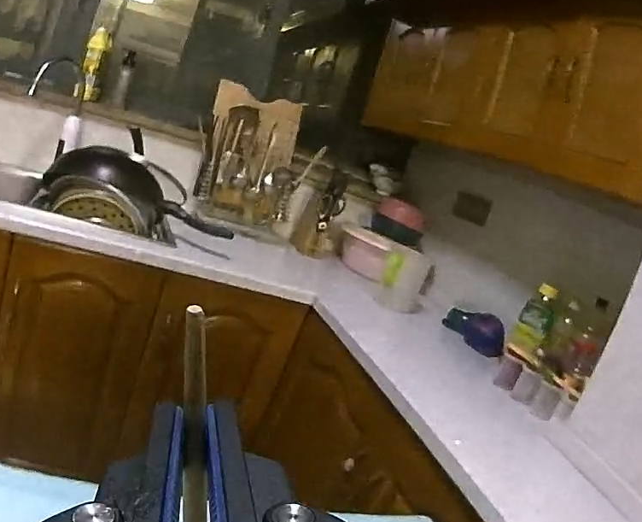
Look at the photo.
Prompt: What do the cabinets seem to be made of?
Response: Brown wood

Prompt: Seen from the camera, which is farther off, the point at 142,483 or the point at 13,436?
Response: point at 13,436

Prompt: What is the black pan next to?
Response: The black pan is next to the metal sink.

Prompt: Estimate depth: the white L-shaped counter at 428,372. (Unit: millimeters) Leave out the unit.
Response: 1034

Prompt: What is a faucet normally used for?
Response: Supplying running water

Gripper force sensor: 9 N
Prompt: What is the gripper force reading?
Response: The gripper force reading is 9 N.

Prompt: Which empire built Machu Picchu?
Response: The Inca Empire

